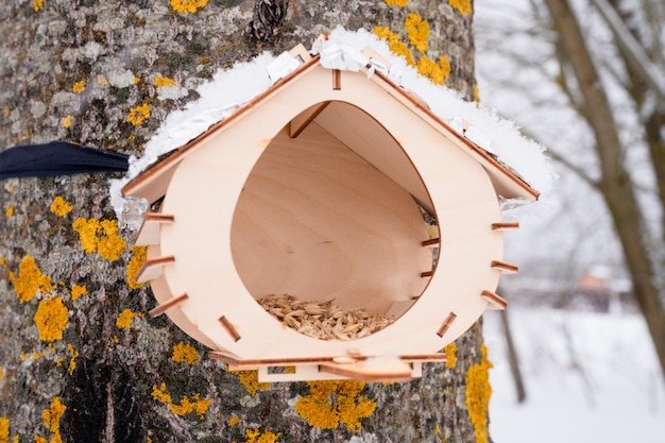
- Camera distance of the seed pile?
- around 26.5 inches
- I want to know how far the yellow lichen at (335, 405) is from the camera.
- around 27.2 inches
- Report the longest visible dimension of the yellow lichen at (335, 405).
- around 1.9 inches
